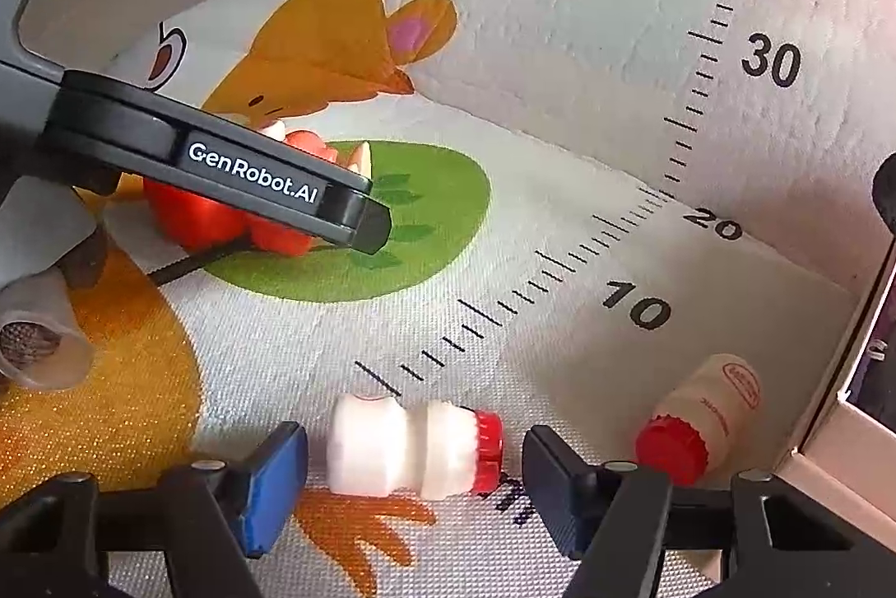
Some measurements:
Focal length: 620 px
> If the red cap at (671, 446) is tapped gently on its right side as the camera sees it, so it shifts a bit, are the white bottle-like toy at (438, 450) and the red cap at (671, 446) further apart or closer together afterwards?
closer together
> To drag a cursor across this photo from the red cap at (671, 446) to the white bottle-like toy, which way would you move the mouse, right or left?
left
